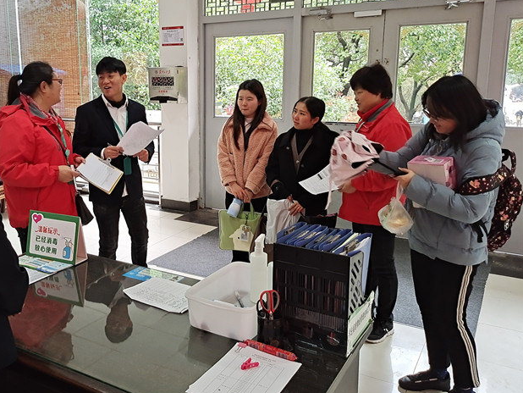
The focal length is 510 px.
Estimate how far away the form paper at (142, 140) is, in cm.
272.0
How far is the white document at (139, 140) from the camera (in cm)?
272.0
